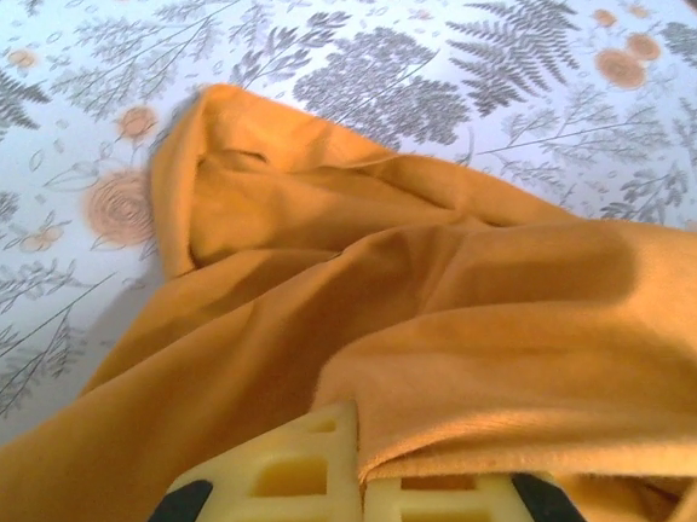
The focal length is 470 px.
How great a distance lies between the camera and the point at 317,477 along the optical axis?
73mm

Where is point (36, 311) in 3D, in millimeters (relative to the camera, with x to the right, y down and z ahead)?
(-145, 23, 220)

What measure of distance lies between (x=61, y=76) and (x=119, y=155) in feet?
0.219

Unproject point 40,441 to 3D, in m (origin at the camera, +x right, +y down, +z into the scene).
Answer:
(-0.103, 0.060, 0.157)

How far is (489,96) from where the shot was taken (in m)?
0.323

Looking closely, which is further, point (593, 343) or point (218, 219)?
point (218, 219)

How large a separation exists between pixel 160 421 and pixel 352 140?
0.587 ft

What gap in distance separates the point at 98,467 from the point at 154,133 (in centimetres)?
18.1

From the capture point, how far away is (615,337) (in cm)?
8.6

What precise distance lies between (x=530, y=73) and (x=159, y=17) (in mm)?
261

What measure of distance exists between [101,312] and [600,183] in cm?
30.6

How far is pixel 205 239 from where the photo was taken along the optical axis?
9.02 inches

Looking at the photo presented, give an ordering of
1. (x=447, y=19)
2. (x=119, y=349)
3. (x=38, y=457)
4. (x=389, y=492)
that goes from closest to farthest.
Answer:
1. (x=389, y=492)
2. (x=38, y=457)
3. (x=119, y=349)
4. (x=447, y=19)

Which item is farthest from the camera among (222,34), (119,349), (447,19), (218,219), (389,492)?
(447,19)

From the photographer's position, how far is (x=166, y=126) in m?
0.271

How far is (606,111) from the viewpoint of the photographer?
1.102 ft

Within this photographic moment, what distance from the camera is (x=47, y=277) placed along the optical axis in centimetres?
22.6

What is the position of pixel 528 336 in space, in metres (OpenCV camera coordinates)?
(0.035, 0.015, 0.091)

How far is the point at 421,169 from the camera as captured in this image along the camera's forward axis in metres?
0.266

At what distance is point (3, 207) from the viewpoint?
0.237 metres

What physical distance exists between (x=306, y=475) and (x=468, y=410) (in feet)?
0.089

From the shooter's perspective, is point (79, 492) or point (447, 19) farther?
point (447, 19)
